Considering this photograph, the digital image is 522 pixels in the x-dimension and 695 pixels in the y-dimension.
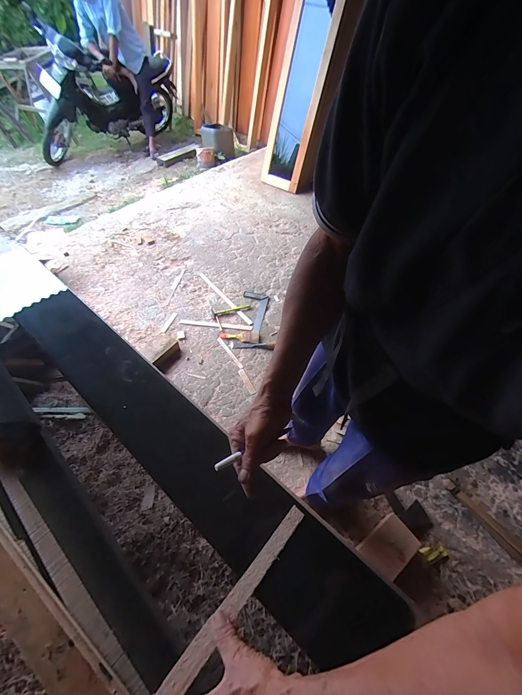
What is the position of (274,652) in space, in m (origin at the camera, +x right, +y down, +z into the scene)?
(0.033, 0.783, 0.733)

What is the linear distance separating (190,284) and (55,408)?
3.256 feet

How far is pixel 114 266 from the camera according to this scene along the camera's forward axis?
186.2 cm

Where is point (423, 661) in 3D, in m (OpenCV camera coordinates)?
(0.129, 0.250, 0.228)

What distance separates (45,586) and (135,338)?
1.221 metres

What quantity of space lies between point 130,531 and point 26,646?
487 mm

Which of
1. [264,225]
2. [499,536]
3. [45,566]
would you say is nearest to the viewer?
[45,566]

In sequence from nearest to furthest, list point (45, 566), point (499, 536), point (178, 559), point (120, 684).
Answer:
1. point (120, 684)
2. point (45, 566)
3. point (178, 559)
4. point (499, 536)

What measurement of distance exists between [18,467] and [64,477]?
0.070m

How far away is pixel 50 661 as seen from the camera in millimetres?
360

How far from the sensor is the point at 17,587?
0.404m

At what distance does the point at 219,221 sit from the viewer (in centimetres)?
223.8

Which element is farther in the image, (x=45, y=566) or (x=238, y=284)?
(x=238, y=284)

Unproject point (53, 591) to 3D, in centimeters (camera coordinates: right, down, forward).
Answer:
(-29.6, 34.8, 40.8)

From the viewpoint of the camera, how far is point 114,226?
2103 mm

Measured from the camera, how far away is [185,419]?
1.760 ft

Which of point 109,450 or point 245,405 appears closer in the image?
point 109,450

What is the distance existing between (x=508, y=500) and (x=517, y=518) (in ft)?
0.189

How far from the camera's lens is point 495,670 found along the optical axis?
0.636 ft

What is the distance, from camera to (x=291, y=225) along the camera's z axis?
2247 millimetres

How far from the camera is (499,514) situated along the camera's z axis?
1056mm

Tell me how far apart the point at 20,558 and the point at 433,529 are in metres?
1.183

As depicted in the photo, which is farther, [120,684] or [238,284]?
[238,284]
